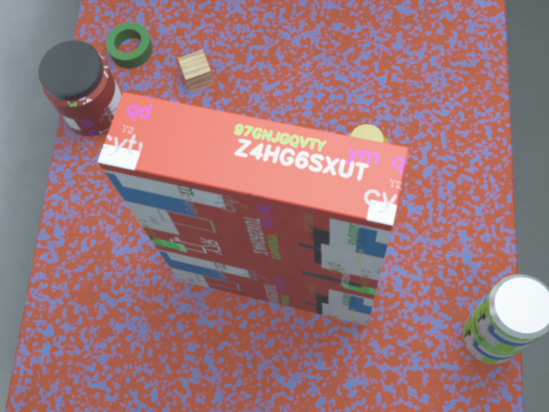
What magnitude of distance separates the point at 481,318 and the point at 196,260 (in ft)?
0.830

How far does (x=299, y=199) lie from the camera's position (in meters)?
0.481

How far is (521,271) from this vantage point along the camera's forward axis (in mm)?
1590

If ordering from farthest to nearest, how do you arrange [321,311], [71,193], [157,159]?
[71,193]
[321,311]
[157,159]

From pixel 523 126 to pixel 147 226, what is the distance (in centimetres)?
128.4

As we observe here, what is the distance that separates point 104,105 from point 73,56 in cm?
6.0

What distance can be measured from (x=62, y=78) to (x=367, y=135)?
0.315 meters

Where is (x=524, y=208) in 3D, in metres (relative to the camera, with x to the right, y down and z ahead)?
(0.531, 0.005, 1.638)

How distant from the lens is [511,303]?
61.9 centimetres

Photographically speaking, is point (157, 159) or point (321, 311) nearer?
point (157, 159)

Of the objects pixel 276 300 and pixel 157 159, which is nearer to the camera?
pixel 157 159

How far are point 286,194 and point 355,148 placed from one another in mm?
54

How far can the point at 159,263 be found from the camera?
0.790 m

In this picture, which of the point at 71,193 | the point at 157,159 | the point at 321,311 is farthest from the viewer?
the point at 71,193

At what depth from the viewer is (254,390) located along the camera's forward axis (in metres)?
0.738

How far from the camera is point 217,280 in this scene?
28.94 inches

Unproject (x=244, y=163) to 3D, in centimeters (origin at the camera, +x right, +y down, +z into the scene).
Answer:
(-2.0, -2.8, 49.3)

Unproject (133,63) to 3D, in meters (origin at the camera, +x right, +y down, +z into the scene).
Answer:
(-0.162, -0.164, 0.866)

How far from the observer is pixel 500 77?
0.841 m

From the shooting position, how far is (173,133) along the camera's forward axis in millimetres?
504

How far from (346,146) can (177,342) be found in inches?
13.81

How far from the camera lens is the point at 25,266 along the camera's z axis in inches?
51.80
